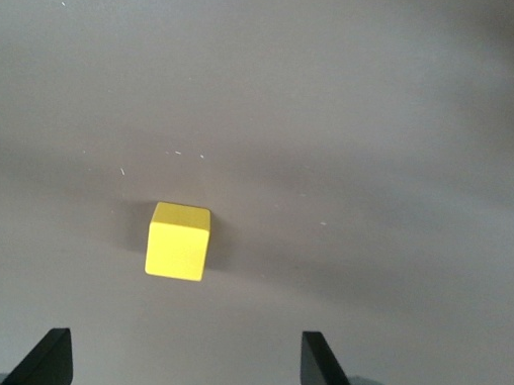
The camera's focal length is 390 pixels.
gripper opening for the block	0.049 m
distance camera to the block	0.324 m
